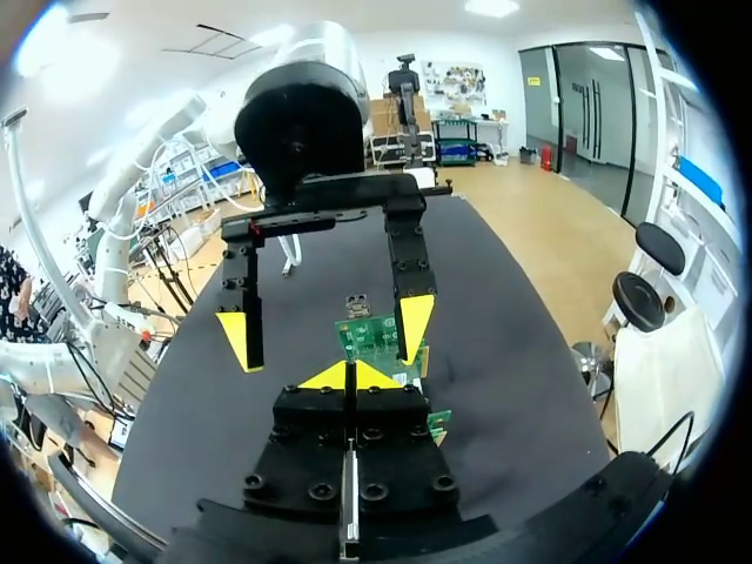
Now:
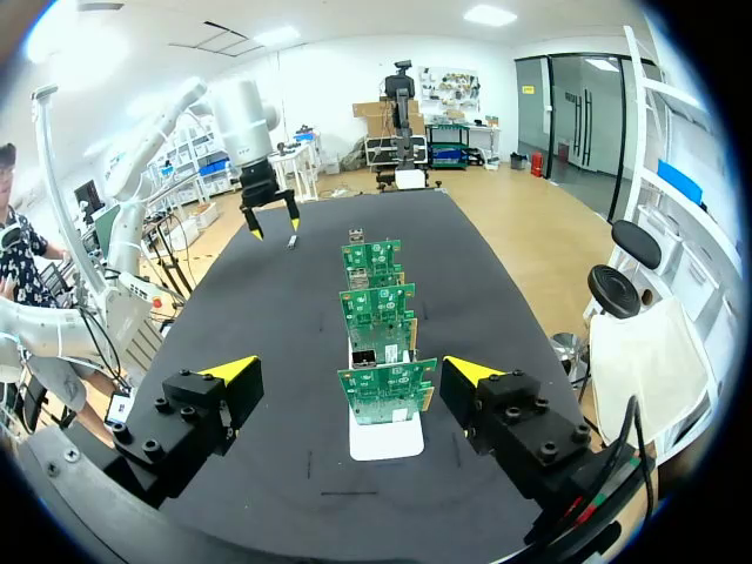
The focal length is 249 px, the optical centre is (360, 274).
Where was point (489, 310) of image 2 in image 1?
[527, 363]
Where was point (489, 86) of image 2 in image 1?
[494, 79]
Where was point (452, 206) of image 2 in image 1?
[471, 211]
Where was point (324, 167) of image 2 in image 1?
hidden
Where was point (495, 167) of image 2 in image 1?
[504, 162]
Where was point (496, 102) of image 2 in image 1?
[502, 95]
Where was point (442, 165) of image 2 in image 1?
[450, 161]
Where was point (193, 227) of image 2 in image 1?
[197, 235]
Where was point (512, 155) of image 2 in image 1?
[521, 149]
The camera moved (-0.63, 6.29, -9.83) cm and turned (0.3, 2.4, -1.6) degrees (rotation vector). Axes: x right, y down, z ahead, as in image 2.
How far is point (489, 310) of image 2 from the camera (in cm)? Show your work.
In image 1: (527, 363)
Lens distortion: too large to triangulate
Estimated depth ≈ 35.4 cm
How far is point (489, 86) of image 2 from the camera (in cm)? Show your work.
In image 1: (494, 79)
Lens distortion: too large to triangulate
Estimated depth ≈ 286.5 cm
